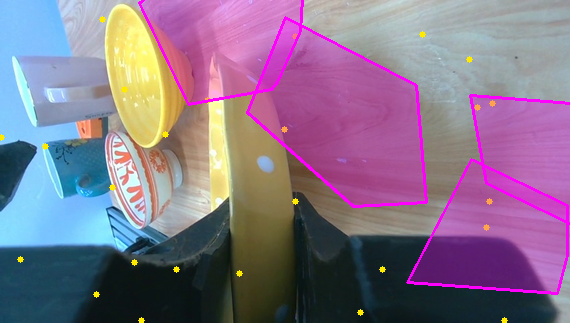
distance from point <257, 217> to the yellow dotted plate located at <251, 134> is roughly 3.0 cm
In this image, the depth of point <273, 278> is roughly 9.0 cm.
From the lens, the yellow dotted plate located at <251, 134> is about 10.6 cm away.
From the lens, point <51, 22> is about 58.4 cm away.
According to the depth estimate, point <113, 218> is 66.4 cm from the camera.
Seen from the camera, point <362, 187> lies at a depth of 17.6 cm.
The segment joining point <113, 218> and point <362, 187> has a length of 66.8 cm.
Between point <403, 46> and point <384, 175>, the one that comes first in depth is point <403, 46>.
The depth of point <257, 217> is 9.4 cm.
